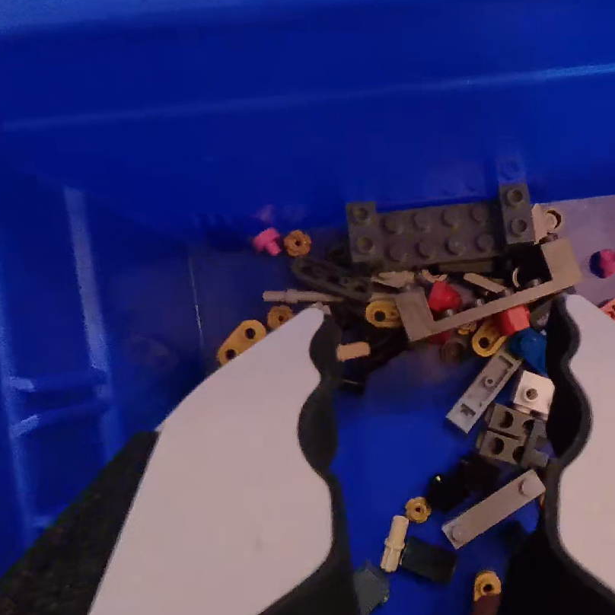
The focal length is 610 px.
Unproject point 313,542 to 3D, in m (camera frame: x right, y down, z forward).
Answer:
(0.002, 0.028, 0.074)

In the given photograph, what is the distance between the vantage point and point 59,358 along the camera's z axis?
0.127m

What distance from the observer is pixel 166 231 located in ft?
0.561

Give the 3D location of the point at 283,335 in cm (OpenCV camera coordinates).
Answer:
(-0.2, 0.5, 11.8)

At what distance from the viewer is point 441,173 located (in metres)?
0.147

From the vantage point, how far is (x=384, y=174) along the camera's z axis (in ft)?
0.474

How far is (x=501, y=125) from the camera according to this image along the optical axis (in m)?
0.122

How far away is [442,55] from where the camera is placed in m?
0.098

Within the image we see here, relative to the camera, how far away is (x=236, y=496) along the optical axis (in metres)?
0.083

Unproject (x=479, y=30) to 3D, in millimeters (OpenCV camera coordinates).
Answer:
(27, -41, 92)

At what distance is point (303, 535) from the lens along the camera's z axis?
2.96 inches

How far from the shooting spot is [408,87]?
4.19 inches
